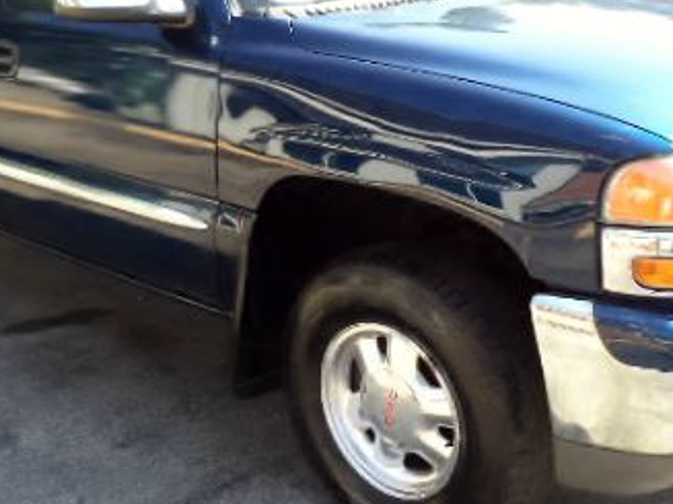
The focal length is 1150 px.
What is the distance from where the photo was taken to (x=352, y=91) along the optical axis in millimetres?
2785

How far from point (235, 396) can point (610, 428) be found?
1.46 metres

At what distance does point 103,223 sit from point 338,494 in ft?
3.74

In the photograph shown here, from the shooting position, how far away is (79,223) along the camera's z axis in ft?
12.2

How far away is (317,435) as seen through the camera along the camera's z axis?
124 inches

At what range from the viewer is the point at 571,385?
250 cm

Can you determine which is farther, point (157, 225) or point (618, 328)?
point (157, 225)

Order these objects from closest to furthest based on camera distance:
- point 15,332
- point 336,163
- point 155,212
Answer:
point 336,163 → point 155,212 → point 15,332

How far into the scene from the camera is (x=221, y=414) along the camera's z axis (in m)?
3.83

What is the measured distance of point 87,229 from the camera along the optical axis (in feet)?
12.1

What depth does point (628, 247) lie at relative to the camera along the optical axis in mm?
2397

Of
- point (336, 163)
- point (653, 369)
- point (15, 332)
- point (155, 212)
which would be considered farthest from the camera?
point (15, 332)

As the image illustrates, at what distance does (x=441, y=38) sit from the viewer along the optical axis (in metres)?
2.88

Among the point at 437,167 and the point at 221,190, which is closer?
the point at 437,167

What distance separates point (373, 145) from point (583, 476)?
0.89 meters

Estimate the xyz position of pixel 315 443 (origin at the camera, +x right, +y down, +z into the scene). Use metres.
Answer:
(-0.06, 0.52, 3.16)

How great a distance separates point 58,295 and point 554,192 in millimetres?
2979

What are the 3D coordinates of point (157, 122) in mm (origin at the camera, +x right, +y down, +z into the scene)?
(-518, -375, 3295)

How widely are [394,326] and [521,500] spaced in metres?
0.51

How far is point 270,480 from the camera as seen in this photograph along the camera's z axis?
3391mm

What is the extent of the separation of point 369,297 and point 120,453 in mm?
1167

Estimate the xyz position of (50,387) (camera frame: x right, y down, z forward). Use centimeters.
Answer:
(-100, 47, 404)

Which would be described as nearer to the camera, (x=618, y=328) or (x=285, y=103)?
(x=618, y=328)
